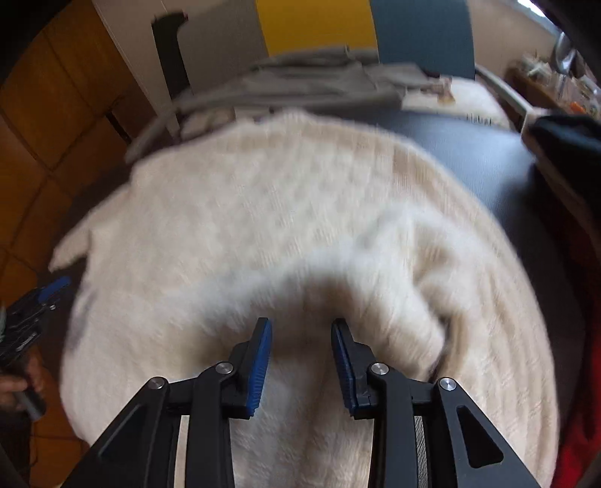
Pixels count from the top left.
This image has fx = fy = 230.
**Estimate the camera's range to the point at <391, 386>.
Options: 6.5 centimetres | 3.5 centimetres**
6.5 centimetres

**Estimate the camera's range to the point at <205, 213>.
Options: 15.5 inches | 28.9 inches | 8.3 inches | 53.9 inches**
8.3 inches

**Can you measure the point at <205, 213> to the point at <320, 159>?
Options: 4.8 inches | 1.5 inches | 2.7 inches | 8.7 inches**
4.8 inches

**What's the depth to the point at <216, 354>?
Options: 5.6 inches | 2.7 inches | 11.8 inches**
5.6 inches

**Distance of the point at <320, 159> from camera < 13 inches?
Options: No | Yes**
Yes

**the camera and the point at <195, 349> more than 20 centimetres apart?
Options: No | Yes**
No

